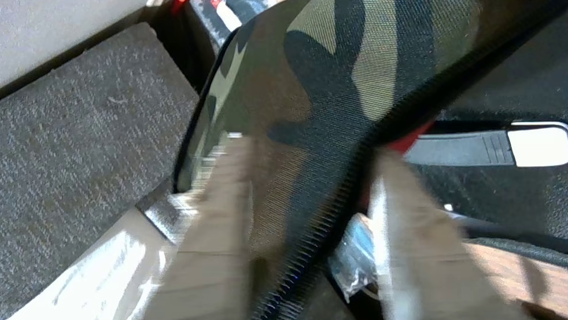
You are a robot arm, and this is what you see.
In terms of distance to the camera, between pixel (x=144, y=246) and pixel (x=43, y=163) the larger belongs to pixel (x=144, y=246).
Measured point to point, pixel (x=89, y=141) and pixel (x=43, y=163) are 74 mm apart.
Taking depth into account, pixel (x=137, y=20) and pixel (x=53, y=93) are 203 mm apart.
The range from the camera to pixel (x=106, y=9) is 546 mm.
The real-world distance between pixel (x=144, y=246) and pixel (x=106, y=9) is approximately 396 mm.
